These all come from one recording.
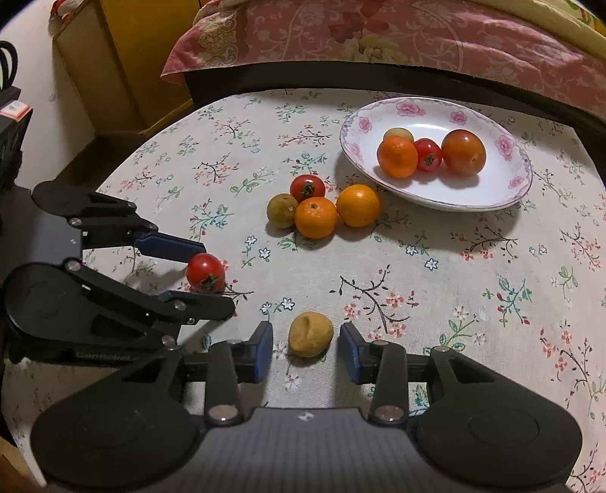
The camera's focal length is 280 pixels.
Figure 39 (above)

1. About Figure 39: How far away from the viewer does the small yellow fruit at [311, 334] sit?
5.4 inches
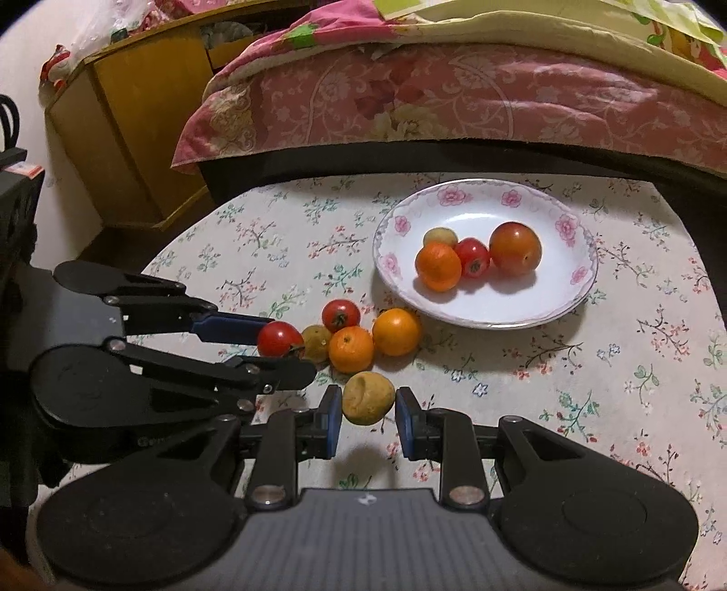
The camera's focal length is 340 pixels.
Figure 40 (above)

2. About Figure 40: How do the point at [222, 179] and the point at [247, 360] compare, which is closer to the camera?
The point at [247, 360]
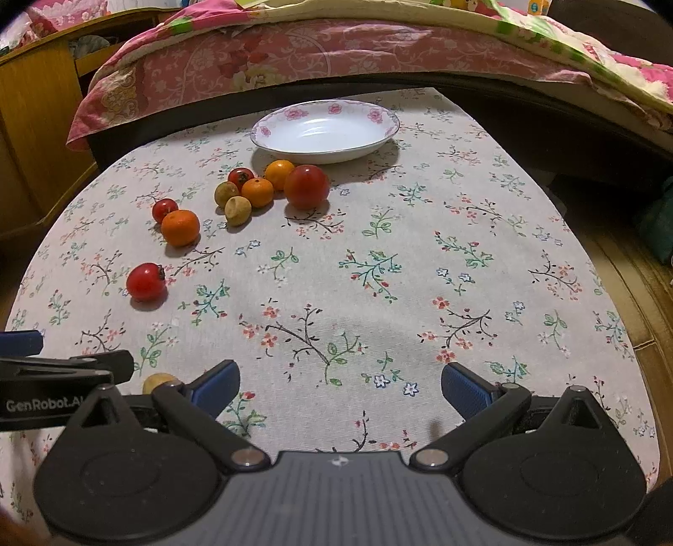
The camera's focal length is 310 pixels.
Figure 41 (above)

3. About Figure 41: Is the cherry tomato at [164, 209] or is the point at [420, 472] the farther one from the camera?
The cherry tomato at [164, 209]
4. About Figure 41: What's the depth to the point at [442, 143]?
14.5 inches
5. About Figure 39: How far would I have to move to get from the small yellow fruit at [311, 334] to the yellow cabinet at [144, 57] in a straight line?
35.3 inches
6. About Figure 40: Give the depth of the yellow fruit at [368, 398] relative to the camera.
5.3 inches
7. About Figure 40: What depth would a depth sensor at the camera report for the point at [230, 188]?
19.0 inches
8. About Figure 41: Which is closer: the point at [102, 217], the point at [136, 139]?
The point at [102, 217]
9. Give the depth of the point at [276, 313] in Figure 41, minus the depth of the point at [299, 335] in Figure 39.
2.9 inches
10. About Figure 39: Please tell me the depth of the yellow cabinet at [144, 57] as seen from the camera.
21.9 inches
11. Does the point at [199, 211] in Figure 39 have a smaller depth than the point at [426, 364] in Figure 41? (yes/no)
No
